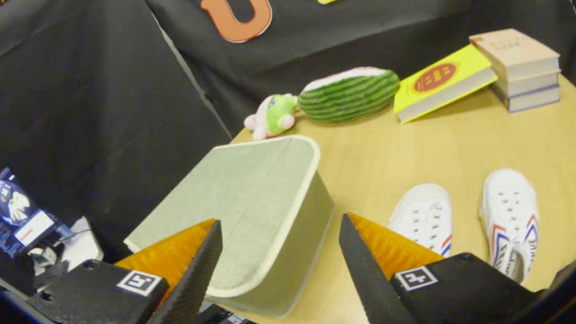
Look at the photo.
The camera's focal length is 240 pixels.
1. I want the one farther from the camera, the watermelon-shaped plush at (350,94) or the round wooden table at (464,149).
the watermelon-shaped plush
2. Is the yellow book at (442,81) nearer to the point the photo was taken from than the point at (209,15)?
yes
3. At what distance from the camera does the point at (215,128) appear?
116 centimetres
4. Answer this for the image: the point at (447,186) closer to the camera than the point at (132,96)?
yes
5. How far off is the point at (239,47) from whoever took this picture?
83 centimetres
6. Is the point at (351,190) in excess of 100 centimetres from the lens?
no
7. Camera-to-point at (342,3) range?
60 centimetres
